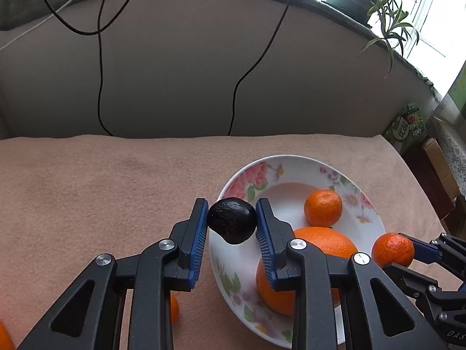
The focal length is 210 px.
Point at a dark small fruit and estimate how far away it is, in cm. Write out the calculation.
Pixel: (231, 217)
Endpoints: (219, 234), (247, 202)
Size in the image = √((247 − 219)² + (234 − 202)²) = 43 px
Real size ≈ 2.4 cm
Distance from the camera = focal length × real size / size in the image = 210 × 2.4 / 43 = 11.7 cm
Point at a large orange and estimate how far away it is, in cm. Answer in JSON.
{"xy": [334, 243], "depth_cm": 11.2}
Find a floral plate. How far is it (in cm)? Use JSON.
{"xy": [285, 179], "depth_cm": 20.2}
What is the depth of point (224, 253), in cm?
13.2
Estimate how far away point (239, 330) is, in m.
0.11
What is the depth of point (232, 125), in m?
0.43
